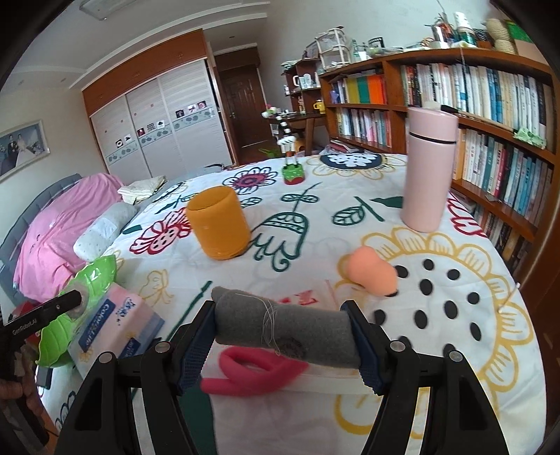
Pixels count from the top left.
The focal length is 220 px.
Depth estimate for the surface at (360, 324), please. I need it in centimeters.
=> Roughly 8.6 centimeters.
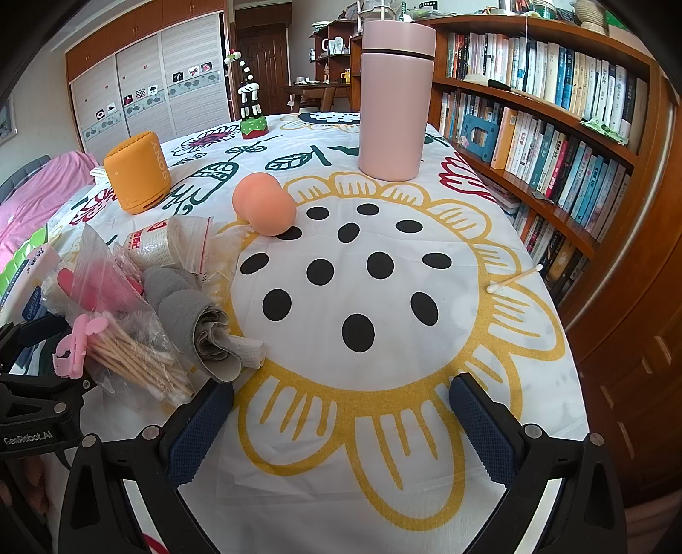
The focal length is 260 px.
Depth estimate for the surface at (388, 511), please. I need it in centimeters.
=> Roughly 7.6 centimeters.
